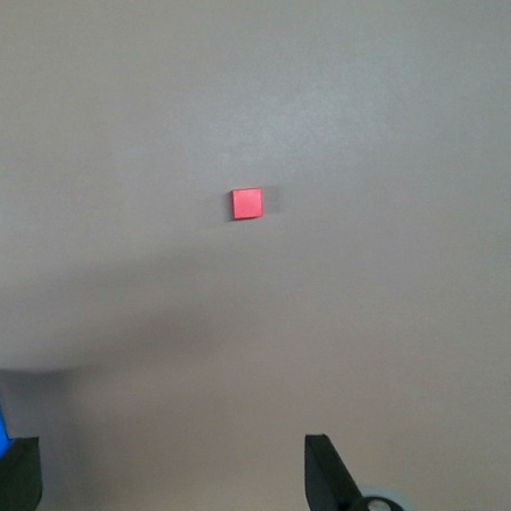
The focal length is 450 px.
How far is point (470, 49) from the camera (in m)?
0.527
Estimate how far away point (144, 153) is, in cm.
57.0
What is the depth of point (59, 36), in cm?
54.5
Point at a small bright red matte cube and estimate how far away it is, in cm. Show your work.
Position in the image: (250, 198)
Edge pixels: (232, 203), (263, 203)
Apparent span = 263 - 232 = 31 px
Actual span ~ 3.7 cm
Distance = focal length * actual span / apparent span = 450 * 3.7 / 31 = 53.7 cm
